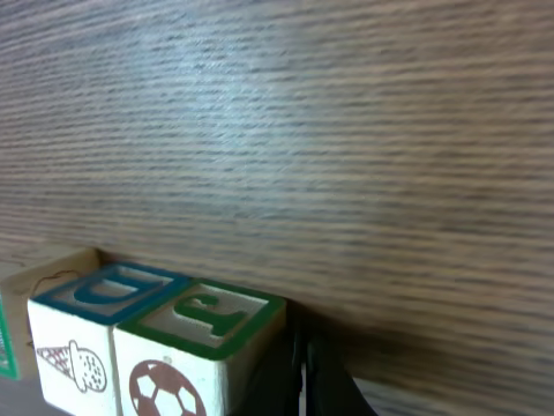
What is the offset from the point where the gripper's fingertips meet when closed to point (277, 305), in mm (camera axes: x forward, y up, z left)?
(1, 10, 6)

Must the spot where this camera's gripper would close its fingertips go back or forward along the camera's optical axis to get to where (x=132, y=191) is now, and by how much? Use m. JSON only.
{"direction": "forward", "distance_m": 0.022}

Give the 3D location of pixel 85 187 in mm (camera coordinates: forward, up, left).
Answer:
(126, 7, 62)

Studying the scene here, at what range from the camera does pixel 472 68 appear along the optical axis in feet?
0.228

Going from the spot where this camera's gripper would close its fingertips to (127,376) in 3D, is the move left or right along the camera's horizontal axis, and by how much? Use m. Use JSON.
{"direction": "left", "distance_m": 0.040}

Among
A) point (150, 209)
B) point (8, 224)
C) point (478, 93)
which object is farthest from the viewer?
point (8, 224)

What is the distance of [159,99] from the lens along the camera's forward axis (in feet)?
0.342

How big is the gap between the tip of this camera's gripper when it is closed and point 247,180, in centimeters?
4.4

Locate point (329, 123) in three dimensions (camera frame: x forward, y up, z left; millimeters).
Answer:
(85, 19, -12)

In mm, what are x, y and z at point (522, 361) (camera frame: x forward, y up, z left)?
(76, -33, -52)

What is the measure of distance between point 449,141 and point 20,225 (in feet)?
0.500

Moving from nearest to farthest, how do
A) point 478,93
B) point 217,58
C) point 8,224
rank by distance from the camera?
point 478,93
point 217,58
point 8,224

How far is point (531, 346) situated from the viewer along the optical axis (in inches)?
2.93

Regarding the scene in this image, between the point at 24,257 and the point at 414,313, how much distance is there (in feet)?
0.386

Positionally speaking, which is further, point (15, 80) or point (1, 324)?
point (15, 80)

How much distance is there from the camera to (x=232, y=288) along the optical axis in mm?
104

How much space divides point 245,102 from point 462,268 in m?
0.063

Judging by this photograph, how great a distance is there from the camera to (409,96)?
0.248 feet

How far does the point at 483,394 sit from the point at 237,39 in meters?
0.100

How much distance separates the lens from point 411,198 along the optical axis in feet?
0.261

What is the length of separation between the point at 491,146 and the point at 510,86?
1.1cm

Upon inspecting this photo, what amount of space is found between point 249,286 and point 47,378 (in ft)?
0.188

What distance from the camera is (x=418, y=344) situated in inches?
3.36

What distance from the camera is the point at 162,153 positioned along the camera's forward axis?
0.354ft

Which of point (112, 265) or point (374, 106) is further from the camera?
point (112, 265)

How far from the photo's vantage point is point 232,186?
3.92 inches

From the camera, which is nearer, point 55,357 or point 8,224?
point 55,357
